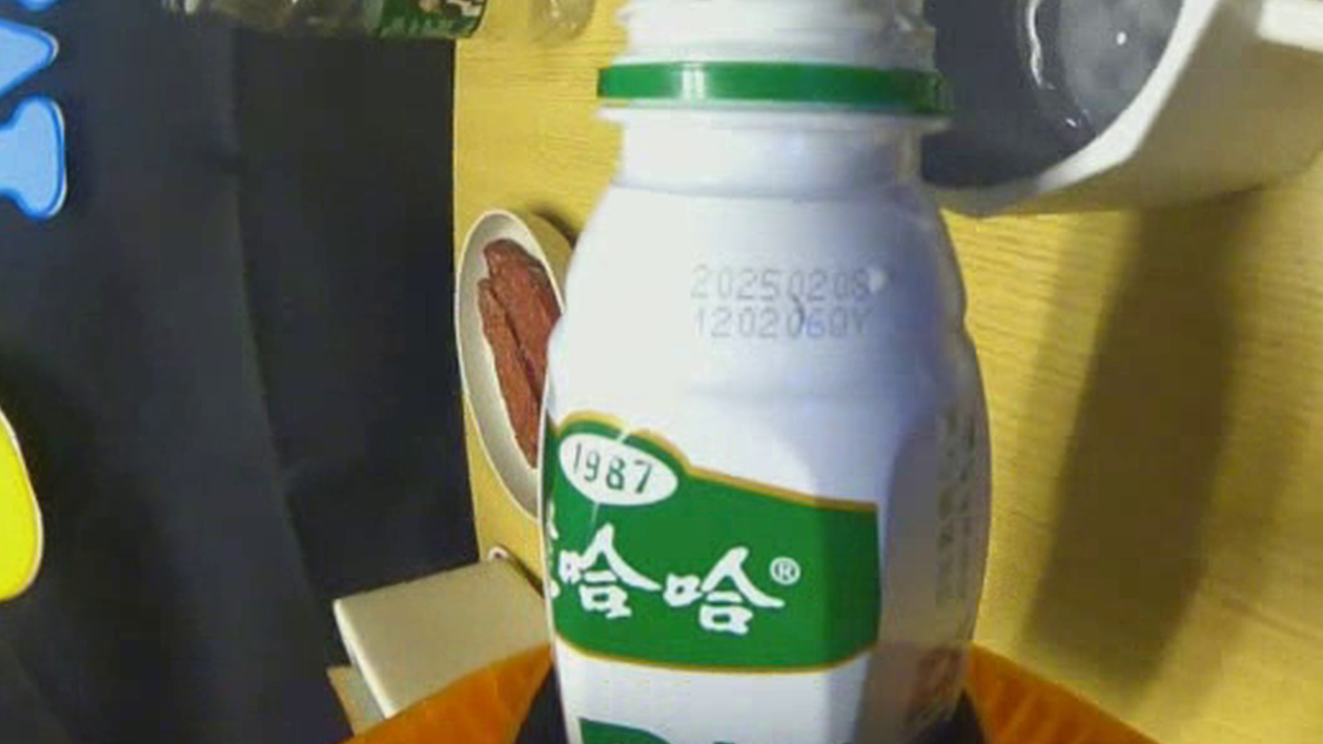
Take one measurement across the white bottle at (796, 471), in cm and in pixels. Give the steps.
Real span ≈ 4.9 cm
Opposite edges: (546, 471), (987, 471)
Span in pixels = 987 - 546 = 441 px
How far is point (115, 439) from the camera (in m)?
0.579
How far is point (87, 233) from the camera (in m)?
0.547
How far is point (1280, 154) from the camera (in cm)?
13.6
